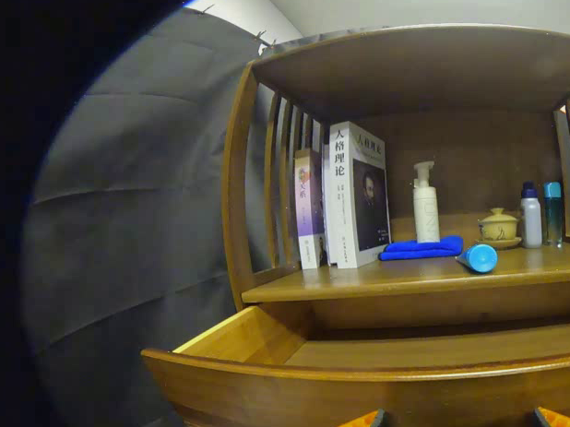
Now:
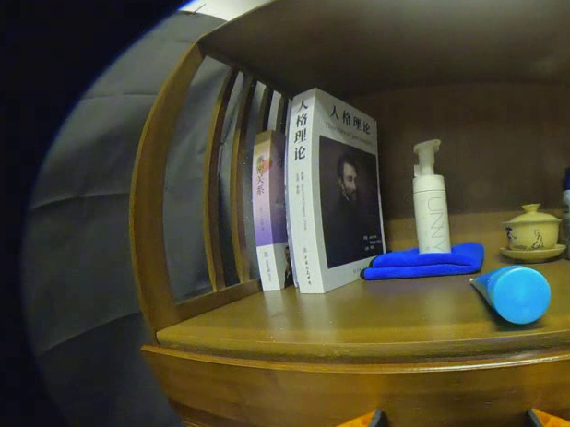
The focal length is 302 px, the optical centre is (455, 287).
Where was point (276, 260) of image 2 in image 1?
[314, 246]
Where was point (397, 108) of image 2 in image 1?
[398, 129]
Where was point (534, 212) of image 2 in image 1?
[499, 214]
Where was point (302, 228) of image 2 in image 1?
[342, 223]
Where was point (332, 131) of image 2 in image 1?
[359, 154]
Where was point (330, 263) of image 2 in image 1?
[360, 248]
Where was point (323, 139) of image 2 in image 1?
[355, 161]
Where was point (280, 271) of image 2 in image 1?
[317, 254]
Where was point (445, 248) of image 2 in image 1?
[436, 239]
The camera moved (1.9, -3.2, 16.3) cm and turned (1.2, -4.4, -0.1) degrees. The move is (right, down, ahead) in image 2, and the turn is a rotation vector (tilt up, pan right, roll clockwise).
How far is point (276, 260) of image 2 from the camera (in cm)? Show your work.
Match in image 1: (314, 246)
Lens distortion: too large to triangulate
Depth by eye: about 32.0 cm
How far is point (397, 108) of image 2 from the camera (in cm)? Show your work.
Match in image 1: (398, 129)
Lens distortion: too large to triangulate
Depth by eye: about 42.8 cm
